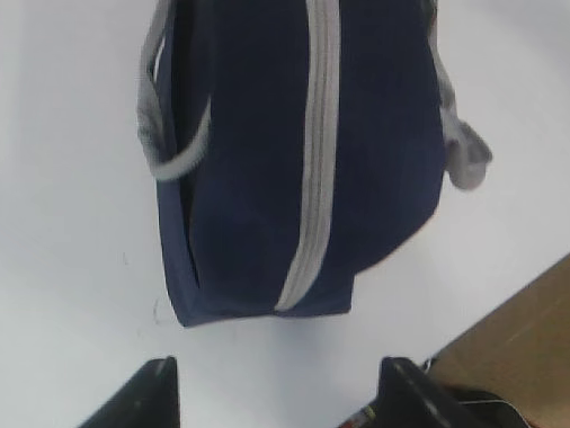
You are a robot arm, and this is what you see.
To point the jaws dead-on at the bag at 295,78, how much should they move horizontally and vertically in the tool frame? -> Right by 0.9 cm; up by 5.6 cm.
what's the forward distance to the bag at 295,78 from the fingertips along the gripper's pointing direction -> 16.8 cm.
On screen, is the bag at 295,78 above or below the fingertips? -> Above.
